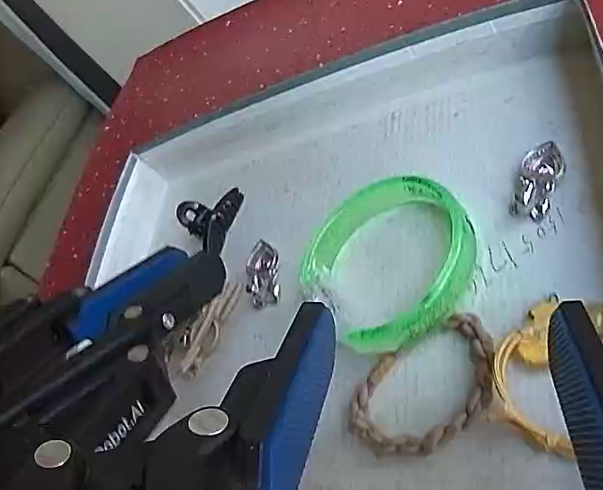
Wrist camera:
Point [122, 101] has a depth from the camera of 52.0 centimeters.
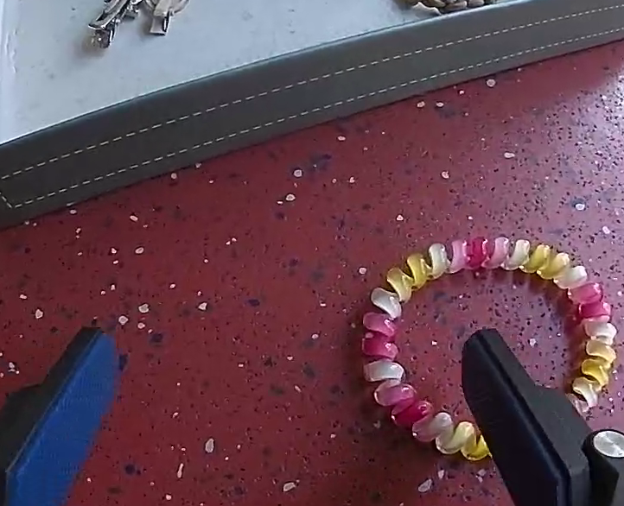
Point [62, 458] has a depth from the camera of 8.6 centimeters.
